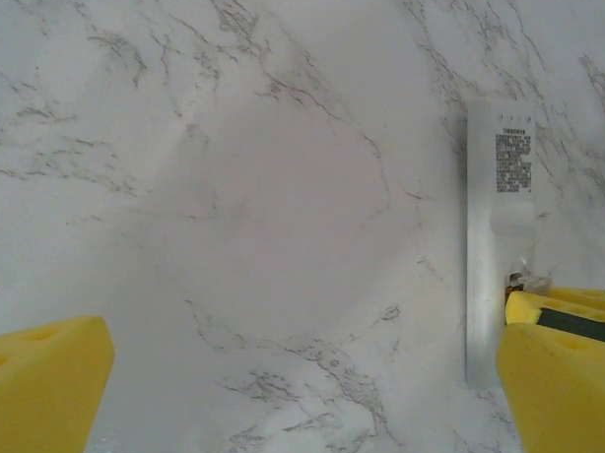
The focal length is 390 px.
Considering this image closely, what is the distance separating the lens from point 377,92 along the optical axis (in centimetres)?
22.1

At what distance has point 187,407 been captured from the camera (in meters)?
0.173

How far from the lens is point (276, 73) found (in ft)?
0.635

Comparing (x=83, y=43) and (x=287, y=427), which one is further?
(x=287, y=427)

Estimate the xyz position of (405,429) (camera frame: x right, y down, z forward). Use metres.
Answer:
(0.061, 0.120, 0.228)

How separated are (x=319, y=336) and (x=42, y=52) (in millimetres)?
177

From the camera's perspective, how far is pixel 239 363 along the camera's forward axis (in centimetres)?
18.4

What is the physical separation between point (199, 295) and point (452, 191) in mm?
169

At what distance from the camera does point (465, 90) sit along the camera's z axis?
0.828 ft

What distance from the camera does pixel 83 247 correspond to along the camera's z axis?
0.156 meters

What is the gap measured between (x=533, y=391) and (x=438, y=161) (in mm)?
180

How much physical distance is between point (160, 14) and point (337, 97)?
0.095 m

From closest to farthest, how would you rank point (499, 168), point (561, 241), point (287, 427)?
1. point (287, 427)
2. point (499, 168)
3. point (561, 241)

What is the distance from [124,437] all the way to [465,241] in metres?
0.217

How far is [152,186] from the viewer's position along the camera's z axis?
16.7 cm

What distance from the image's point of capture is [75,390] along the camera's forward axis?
0.083m

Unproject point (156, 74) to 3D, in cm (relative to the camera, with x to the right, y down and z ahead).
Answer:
(-6.5, -6.7, 16.8)

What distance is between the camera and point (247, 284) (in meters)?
0.186

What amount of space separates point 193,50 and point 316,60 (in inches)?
2.55

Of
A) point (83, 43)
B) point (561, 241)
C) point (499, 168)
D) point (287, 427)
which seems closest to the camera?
point (83, 43)

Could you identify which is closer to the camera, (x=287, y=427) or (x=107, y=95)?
(x=107, y=95)

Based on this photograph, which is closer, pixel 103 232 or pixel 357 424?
pixel 103 232

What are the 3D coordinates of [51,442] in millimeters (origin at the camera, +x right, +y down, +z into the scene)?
(-50, 43, 76)
